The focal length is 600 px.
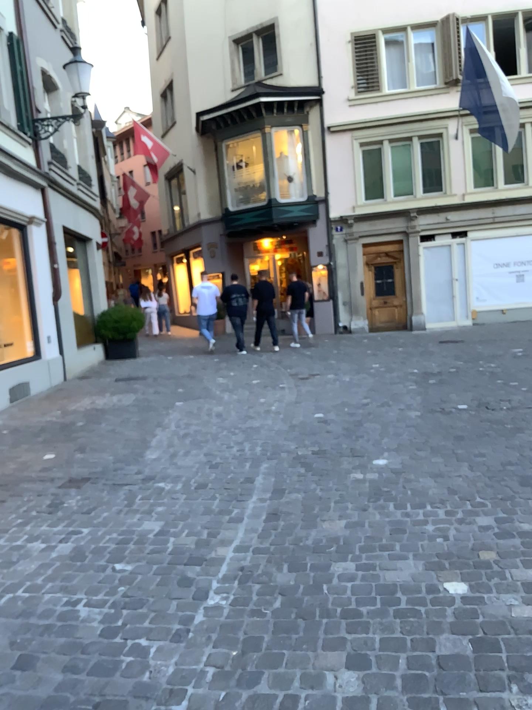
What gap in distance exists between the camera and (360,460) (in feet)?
13.8

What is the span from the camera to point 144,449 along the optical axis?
497cm

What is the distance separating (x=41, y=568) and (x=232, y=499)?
1187mm

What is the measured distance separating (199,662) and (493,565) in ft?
4.20

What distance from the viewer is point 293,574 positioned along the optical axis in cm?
264

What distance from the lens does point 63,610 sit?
2.52 metres

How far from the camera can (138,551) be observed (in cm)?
302

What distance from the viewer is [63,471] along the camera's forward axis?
14.6 ft

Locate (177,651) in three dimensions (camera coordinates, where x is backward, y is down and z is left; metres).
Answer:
(-2.17, 1.11, 0.32)

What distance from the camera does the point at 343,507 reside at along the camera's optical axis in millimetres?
3363

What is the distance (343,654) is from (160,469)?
2.59 metres

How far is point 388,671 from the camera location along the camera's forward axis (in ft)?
6.33

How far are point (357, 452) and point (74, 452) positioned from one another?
2345mm

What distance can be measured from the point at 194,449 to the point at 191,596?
239 centimetres

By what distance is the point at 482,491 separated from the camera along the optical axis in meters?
3.35

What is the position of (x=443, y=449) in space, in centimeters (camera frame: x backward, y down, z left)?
(-420, 72, -126)

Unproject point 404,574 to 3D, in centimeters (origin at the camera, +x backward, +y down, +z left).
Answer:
(-253, 96, -59)
